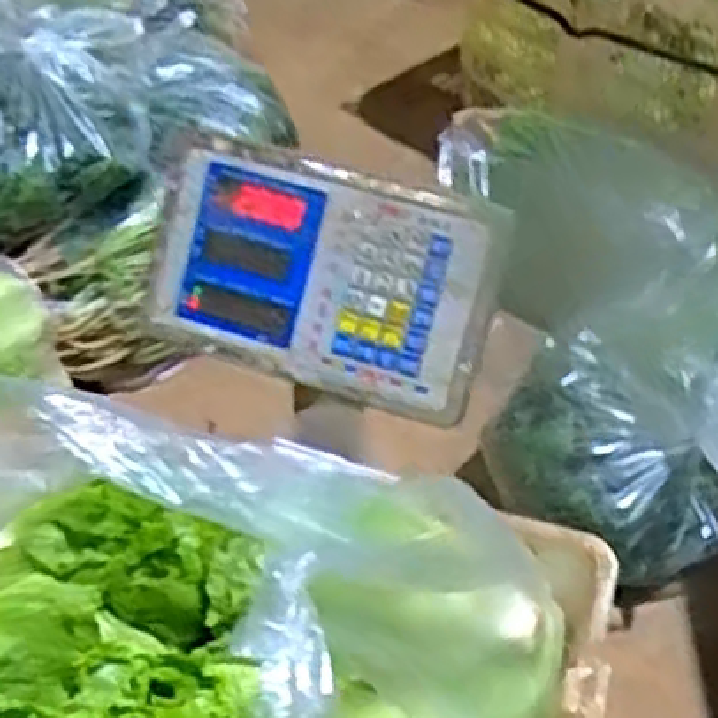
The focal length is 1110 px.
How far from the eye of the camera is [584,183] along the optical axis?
131.9 centimetres

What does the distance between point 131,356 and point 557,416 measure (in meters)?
0.45

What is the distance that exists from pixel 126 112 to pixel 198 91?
144 millimetres

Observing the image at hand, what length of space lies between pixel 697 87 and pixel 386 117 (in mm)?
525

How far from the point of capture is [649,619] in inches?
37.78

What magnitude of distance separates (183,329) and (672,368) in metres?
0.41

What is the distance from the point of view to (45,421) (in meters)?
0.59

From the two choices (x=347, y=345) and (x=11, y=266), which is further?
(x=11, y=266)

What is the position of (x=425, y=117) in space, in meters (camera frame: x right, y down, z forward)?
(0.095, -0.345, 1.608)

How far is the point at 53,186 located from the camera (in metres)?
1.03

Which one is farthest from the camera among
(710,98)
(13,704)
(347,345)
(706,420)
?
(710,98)

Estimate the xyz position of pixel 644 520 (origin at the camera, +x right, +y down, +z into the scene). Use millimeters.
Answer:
(240, 136, 925)

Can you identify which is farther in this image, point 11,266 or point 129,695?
point 11,266

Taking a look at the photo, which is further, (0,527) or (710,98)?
(710,98)

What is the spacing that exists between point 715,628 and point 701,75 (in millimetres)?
587

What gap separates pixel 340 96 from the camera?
1.79 m

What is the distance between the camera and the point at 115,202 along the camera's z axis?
107.8cm

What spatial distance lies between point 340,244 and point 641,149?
26.16 inches

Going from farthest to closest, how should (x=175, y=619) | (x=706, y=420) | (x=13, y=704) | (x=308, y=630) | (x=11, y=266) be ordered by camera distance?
(x=11, y=266)
(x=706, y=420)
(x=175, y=619)
(x=13, y=704)
(x=308, y=630)

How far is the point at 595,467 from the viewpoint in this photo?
931mm

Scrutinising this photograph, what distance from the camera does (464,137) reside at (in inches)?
51.01

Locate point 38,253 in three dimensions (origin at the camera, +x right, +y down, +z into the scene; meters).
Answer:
(-0.307, -0.100, 1.068)

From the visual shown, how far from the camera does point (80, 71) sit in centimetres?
105.6
